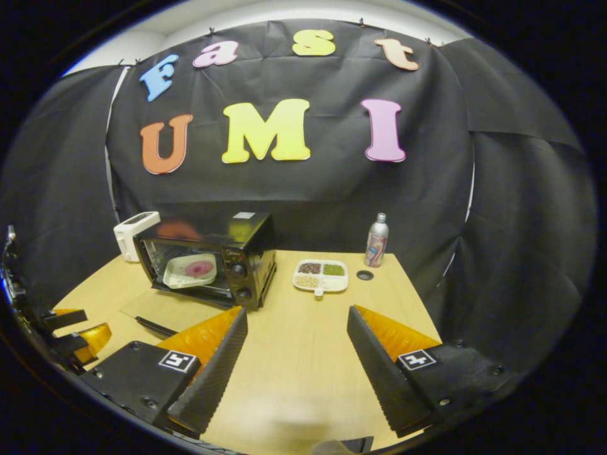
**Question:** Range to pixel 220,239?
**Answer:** 41.0 cm

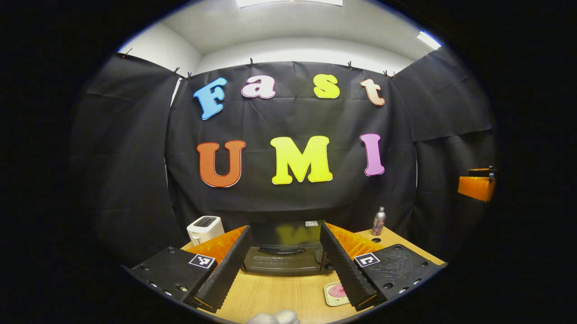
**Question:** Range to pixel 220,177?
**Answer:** 72.6 cm

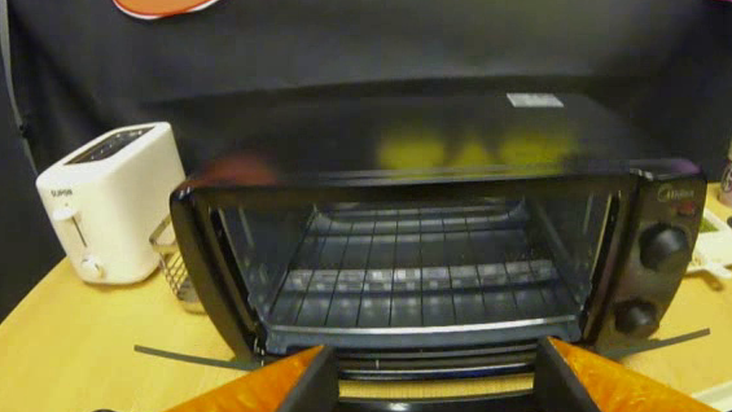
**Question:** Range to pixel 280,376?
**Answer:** 12.8 cm

